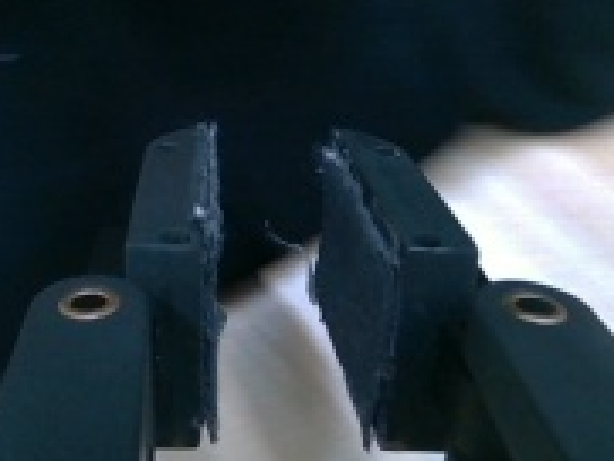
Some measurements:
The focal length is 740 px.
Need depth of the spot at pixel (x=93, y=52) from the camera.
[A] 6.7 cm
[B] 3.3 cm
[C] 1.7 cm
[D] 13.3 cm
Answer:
[D] 13.3 cm
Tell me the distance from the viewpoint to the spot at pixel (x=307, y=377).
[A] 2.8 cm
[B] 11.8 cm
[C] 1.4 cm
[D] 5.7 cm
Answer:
[B] 11.8 cm
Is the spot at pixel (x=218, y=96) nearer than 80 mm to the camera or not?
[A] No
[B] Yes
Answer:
[A] No
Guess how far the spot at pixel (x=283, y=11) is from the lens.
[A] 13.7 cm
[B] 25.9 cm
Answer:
[A] 13.7 cm
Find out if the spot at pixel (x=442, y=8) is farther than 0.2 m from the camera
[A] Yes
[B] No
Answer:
[B] No
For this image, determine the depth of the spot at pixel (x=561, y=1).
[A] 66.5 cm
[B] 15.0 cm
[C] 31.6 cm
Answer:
[B] 15.0 cm
